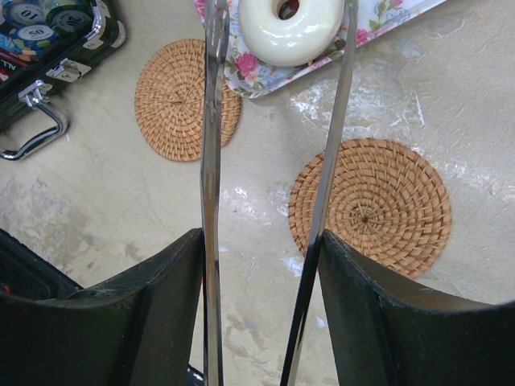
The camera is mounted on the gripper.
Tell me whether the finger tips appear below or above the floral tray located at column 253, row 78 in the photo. Below.
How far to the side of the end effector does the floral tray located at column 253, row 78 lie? 0.7 cm to the left.
